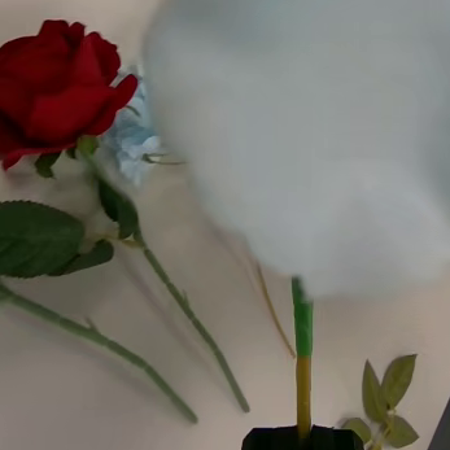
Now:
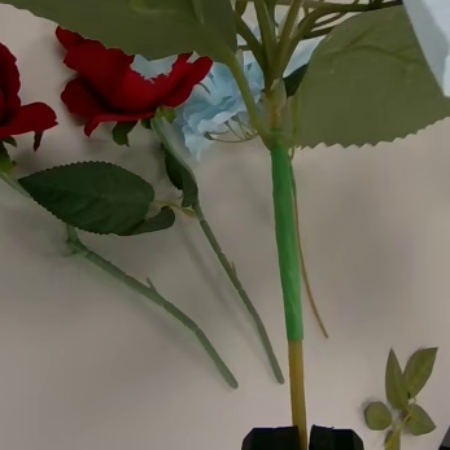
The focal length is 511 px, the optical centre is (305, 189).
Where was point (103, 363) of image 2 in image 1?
[40, 415]
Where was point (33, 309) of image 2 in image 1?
out of view
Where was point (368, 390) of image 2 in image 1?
[345, 407]
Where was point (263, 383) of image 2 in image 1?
[227, 414]
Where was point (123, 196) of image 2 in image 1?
[48, 235]
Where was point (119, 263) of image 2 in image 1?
[54, 305]
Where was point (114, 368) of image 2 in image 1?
[54, 419]
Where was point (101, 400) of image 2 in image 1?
out of view
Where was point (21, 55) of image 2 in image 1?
out of view
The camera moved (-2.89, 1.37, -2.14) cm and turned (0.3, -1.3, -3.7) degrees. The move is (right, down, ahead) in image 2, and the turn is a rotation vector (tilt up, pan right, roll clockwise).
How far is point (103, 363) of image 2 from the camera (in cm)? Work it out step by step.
In image 1: (40, 415)
Lens distortion: too large to triangulate
Depth ≈ 31.8 cm
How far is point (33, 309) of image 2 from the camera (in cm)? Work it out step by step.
In image 1: out of view, so can't triangulate
Depth ≈ 29.1 cm
